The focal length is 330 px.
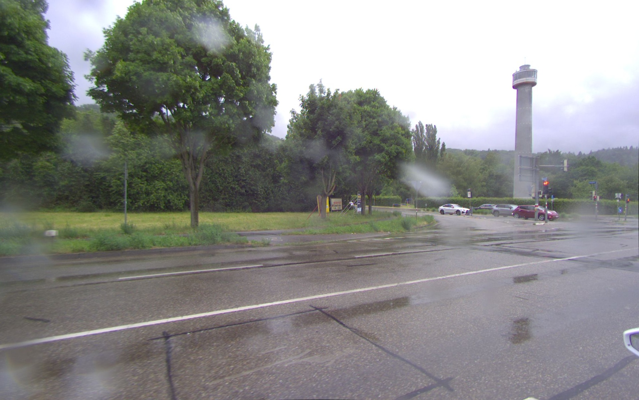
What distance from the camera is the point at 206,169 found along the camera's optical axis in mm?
44394

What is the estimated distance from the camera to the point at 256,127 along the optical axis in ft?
56.6

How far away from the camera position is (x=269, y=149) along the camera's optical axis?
4935 cm

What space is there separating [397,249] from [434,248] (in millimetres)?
1240

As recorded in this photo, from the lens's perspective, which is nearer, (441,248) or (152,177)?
(441,248)

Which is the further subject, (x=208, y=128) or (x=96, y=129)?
(x=96, y=129)

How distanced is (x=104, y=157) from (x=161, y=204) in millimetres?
8843

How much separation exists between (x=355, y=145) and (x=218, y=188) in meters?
23.0

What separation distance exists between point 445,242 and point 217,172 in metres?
38.0

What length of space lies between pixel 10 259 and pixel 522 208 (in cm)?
4016

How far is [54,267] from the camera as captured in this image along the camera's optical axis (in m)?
8.84

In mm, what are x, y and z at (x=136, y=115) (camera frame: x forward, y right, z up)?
(14562, -8229, 3687)

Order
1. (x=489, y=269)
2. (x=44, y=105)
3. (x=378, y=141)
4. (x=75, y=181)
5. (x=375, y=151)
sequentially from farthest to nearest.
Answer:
(x=75, y=181) > (x=375, y=151) > (x=378, y=141) > (x=44, y=105) > (x=489, y=269)

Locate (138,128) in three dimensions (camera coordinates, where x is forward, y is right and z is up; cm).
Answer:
(1641, -917, 353)

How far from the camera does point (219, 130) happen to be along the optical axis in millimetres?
15438

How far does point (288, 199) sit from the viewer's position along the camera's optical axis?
49287 mm

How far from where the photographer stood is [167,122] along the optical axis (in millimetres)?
17568

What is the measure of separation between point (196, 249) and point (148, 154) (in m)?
33.5

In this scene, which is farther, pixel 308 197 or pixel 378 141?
pixel 308 197

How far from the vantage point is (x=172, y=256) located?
1041cm

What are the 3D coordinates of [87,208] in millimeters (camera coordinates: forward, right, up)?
(36593, -26189, -612)

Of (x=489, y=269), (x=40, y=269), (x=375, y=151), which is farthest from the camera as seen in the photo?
(x=375, y=151)

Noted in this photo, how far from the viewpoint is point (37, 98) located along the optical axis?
457 inches
